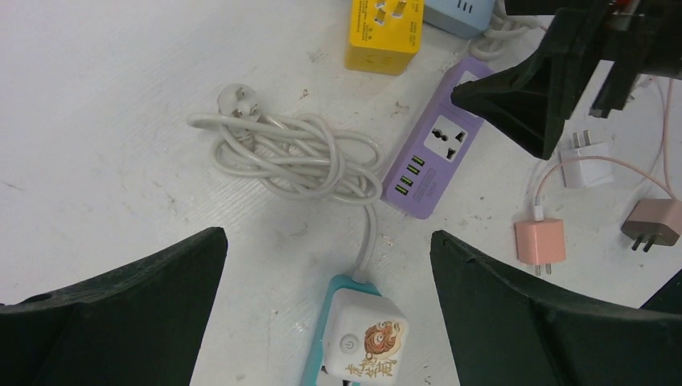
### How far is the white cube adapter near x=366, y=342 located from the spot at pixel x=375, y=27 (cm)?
My estimate is 25.0 cm.

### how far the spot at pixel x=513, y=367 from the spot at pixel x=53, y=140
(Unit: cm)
Close to 38.6 cm.

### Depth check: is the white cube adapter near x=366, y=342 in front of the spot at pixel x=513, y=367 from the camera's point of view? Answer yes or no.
No.

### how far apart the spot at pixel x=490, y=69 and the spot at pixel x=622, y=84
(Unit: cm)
16.3 cm or so.

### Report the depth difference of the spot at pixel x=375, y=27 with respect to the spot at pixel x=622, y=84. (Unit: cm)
Just about 10.7 cm.

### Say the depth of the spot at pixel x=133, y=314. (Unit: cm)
That's 8.4 cm.

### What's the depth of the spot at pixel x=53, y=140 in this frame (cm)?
Roughly 30.9 cm from the viewpoint.

